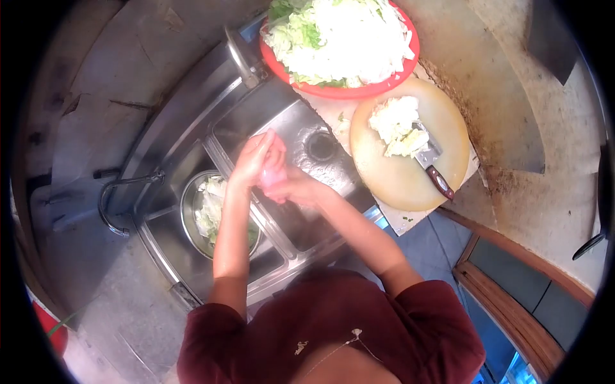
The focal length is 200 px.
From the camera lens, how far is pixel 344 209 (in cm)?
35.8

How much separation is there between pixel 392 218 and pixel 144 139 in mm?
740

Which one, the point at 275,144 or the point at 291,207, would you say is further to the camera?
the point at 291,207

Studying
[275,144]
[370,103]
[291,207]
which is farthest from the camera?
[291,207]

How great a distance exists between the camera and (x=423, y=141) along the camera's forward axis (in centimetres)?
38.2

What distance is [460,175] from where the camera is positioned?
0.43 m

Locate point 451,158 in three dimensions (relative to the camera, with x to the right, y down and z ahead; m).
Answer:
(0.362, -0.082, 0.417)

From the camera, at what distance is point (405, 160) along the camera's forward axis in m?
0.42

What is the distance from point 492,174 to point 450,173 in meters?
0.16

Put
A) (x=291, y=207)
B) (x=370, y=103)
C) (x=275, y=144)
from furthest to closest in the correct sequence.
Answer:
1. (x=291, y=207)
2. (x=370, y=103)
3. (x=275, y=144)

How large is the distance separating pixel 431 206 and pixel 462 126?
24.2 cm

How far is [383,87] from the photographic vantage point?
0.32 meters

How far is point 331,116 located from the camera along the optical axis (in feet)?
1.48

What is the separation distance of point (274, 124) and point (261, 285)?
0.62 meters

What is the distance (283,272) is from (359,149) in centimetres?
40.9

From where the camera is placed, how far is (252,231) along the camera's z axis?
77.3 centimetres

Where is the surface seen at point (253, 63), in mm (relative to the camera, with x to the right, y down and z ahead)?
(-143, -309, 394)

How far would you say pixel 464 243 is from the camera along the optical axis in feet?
3.99

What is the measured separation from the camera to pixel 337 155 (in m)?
0.76

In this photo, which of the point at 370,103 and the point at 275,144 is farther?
the point at 370,103

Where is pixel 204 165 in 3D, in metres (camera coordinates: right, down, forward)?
(-0.421, -0.098, 0.682)

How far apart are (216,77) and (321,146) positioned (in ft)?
1.55
